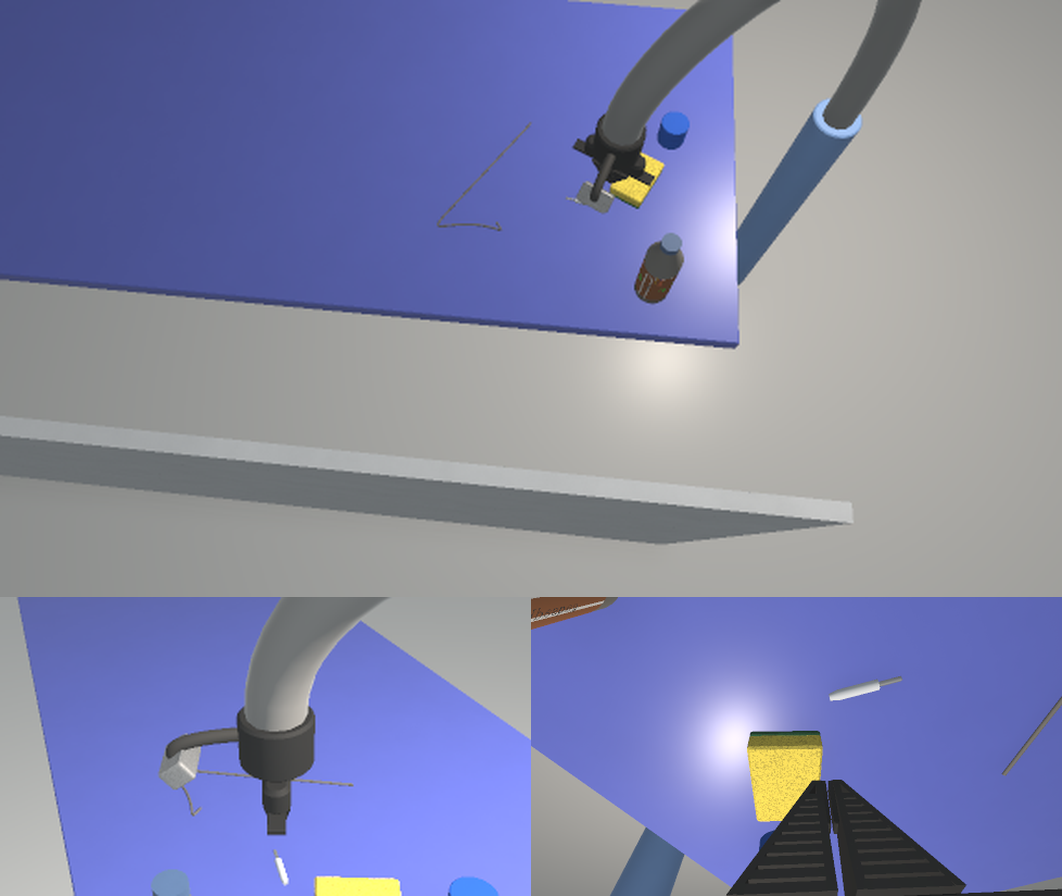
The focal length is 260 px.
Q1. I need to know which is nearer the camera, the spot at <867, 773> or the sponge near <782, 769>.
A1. Looks like the sponge near <782, 769>.

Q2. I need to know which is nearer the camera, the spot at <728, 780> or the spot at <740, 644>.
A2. Looks like the spot at <740, 644>.

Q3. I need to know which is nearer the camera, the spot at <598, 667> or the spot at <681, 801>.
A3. Looks like the spot at <598, 667>.

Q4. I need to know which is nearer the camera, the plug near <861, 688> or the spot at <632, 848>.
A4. Looks like the plug near <861, 688>.

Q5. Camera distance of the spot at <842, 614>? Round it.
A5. Somewhere near 7in.

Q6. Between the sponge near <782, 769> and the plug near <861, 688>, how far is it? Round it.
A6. approx 4in

